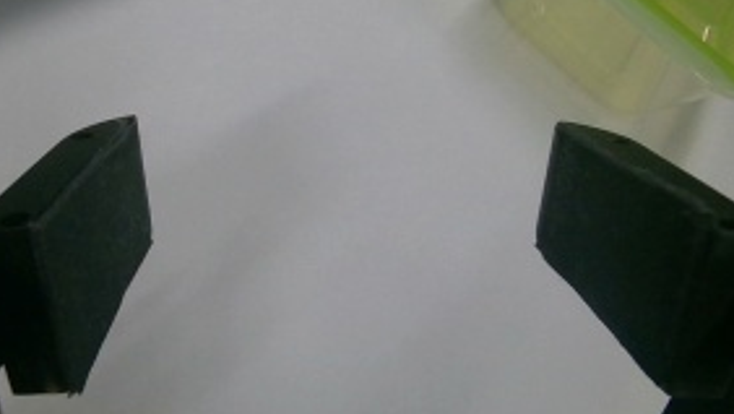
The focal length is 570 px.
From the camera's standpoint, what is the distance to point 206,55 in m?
0.18

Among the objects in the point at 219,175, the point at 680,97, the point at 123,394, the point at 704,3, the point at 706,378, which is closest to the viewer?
the point at 706,378

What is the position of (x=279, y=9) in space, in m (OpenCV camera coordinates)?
(-0.032, -0.071, 0.198)

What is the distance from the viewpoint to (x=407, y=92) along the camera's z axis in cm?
20.9

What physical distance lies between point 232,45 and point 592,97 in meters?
0.16

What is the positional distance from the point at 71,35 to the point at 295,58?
0.07 m

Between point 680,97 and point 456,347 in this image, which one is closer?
point 456,347

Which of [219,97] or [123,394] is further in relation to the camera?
[219,97]

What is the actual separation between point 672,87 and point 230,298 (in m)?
0.24

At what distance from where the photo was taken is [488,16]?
0.24m

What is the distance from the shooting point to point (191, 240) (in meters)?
0.15

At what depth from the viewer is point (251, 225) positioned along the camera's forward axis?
0.16 metres

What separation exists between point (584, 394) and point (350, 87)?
0.13 meters

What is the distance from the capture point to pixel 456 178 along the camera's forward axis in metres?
0.20

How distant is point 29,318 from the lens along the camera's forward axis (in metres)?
0.07

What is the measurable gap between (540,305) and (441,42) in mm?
106

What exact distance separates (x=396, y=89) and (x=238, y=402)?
0.12 metres

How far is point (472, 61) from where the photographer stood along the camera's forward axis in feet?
0.75

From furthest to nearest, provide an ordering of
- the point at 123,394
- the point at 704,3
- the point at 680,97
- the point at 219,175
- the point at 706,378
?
the point at 680,97 → the point at 704,3 → the point at 219,175 → the point at 123,394 → the point at 706,378

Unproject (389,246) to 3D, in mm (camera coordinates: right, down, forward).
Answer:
(6, 12, 182)

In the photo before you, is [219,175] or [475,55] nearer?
[219,175]

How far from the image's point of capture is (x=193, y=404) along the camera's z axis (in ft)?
0.46

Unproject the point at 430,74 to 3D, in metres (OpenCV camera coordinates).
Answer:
(0.024, -0.051, 0.217)
